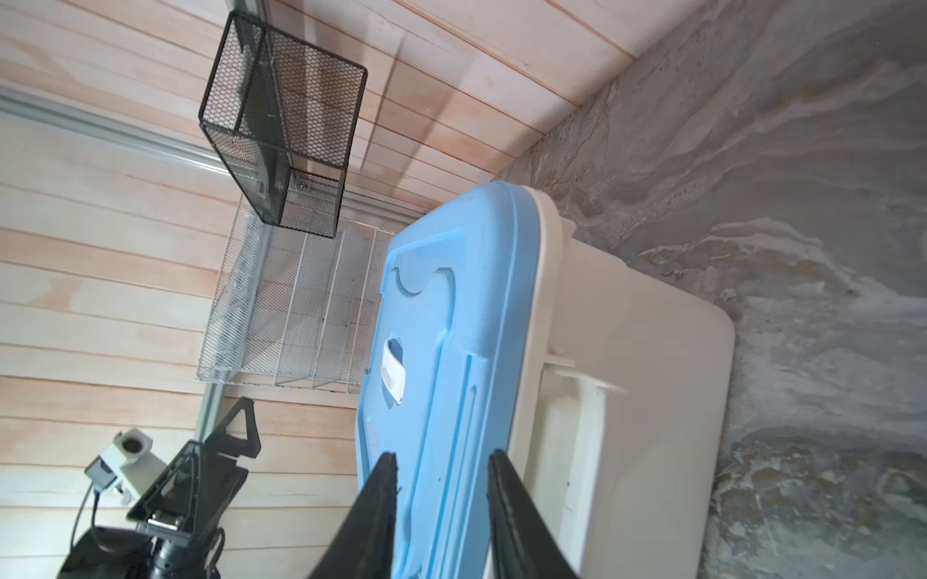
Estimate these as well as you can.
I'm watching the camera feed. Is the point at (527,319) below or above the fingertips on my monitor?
above
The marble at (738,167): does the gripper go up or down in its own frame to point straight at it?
up
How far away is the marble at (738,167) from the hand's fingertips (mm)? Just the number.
270
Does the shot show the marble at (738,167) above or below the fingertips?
above
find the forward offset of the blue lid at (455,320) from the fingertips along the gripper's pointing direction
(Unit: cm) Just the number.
6
